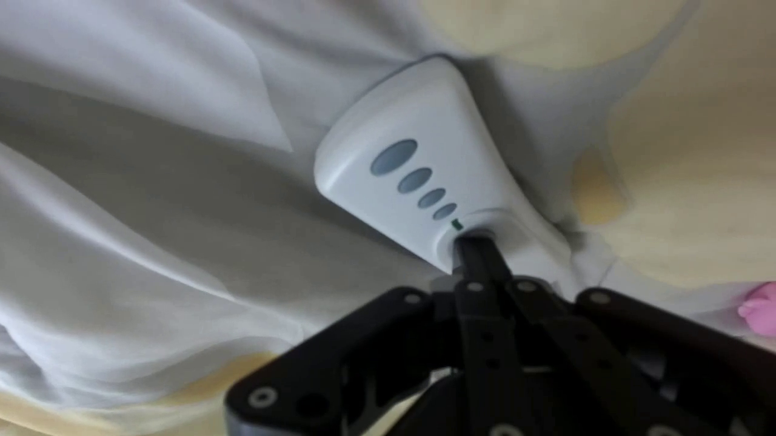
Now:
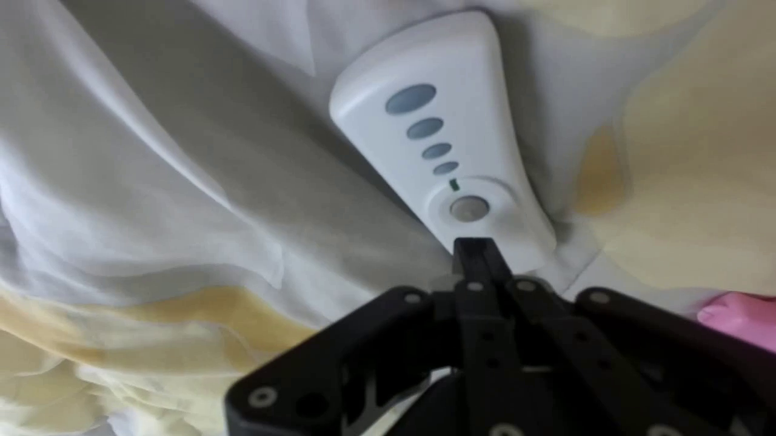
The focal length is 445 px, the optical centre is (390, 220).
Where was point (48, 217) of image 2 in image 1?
[59, 346]
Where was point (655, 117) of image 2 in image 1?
[643, 126]
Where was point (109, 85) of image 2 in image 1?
[89, 215]
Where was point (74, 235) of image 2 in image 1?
[88, 355]
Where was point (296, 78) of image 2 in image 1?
[272, 157]
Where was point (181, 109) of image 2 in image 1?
[165, 215]
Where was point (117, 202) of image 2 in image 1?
[122, 317]
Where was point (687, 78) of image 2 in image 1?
[669, 85]
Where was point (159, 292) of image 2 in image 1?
[185, 378]
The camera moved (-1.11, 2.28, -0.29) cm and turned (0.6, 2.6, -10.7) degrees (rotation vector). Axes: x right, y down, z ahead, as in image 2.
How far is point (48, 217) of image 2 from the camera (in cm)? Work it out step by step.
Match in image 1: (59, 346)
Lens distortion: small
Without the rotation = (59, 346) rotated by (-0.6, -2.6, 10.7) degrees = (7, 288)
Disparity in y = 288 − 217 = 71 px
Pixels from centre = 288 − 220 = 68 px
Depth = (focal length × move down − pixels from centre × move ahead) ÷ disparity = (445 × 2.28 − 68 × (-0.29)) ÷ 71 = (1014.6 − (-19.72)) ÷ 71 = 1034.32 ÷ 71 = 14.6 cm
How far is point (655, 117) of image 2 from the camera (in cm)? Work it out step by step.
Match in image 1: (643, 126)
Lens distortion: small
Without the rotation = (643, 126) rotated by (-0.6, -2.6, 10.7) degrees = (629, 179)
Disparity in y = 179 − 117 = 62 px
Pixels from centre = 179 − 220 = -41 px
Depth = (focal length × move down − pixels from centre × move ahead) ÷ disparity = (445 × 2.28 − (-41) × (-0.29)) ÷ 62 = (1014.6 − 11.89) ÷ 62 = 1002.71 ÷ 62 = 16.2 cm
